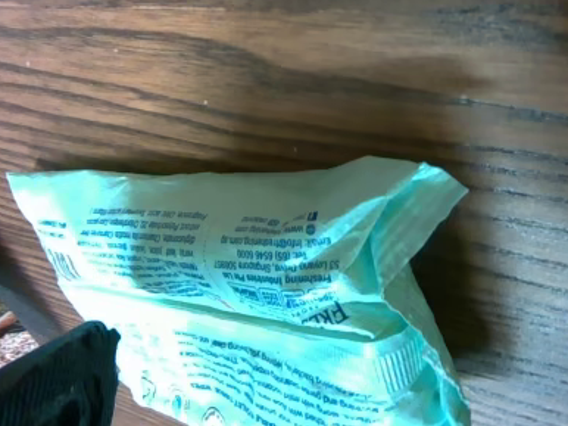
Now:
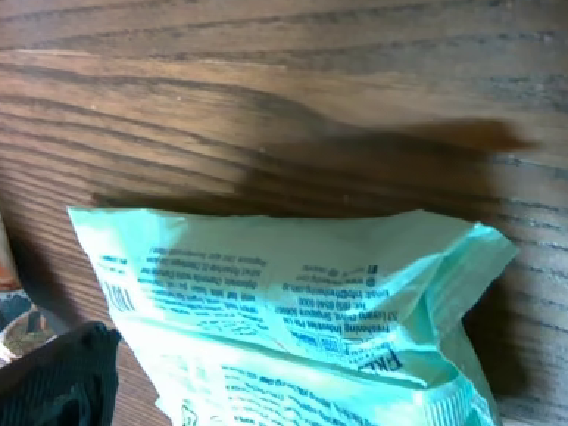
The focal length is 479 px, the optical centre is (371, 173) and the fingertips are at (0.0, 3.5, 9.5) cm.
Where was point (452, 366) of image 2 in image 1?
[400, 316]
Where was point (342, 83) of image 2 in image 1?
[283, 24]
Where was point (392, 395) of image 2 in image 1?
[340, 350]
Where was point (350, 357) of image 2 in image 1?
[293, 310]
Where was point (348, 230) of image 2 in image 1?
[293, 181]
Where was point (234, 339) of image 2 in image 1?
[183, 302]
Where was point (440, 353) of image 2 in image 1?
[386, 302]
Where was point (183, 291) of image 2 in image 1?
[122, 251]
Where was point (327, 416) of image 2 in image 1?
[279, 377]
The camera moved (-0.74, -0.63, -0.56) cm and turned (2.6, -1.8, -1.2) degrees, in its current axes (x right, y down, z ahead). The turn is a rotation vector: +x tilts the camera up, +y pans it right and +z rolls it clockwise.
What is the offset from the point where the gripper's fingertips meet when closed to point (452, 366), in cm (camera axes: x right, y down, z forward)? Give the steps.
Match in image 1: (400, 316)
Lens distortion: small
Without the rotation = (400, 316) rotated by (-2.6, 1.8, 1.2) degrees = (412, 341)
Parallax in x = 412 - 452 = -40 px
Pixels from centre = 412 - 371 = 41 px
Depth = (focal length * move right - pixels from centre * move ahead) / parallax = (479 * (-0.74) - 41 * (-0.56)) / (-40) = (-354.46 - (-22.96)) / (-40) = -331.5 / (-40) = 8.3 cm
Right of the camera = (x - centre x) * depth / focal length = (452 - 371) * 8.3 / 479 = 1.4 cm
Down from the camera = (y - centre y) * depth / focal length = (366 - 173) * 8.3 / 479 = 3.3 cm
From the fingertips = (right, down, depth) - fingertips = (1.4, 3.3, 8.3) - (0.0, 3.5, 9.5) = (1.4, -0.2, -1.2) cm
Between the fingers? yes
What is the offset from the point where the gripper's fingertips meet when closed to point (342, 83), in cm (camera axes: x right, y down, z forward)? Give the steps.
Match in image 1: (283, 24)
Lens distortion: small
Without the rotation = (283, 24) rotated by (-2.6, 1.8, 1.2) degrees = (302, 47)
Parallax in x = 302 - 342 = -40 px
Pixels from centre = 302 - 371 = -69 px
Depth = (focal length * move right - pixels from centre * move ahead) / parallax = (479 * (-0.74) - (-69) * (-0.56)) / (-40) = (-354.46 - 38.64) / (-40) = -393.1 / (-40) = 9.8 cm
Right of the camera = (x - centre x) * depth / focal length = (342 - 371) * 9.8 / 479 = -0.6 cm
Down from the camera = (y - centre y) * depth / focal length = (83 - 173) * 9.8 / 479 = -1.8 cm
From the fingertips = (right, down, depth) - fingertips = (-0.6, -1.8, 9.8) - (0.0, 3.5, 9.5) = (-0.6, -5.3, 0.3) cm
Between the fingers? no
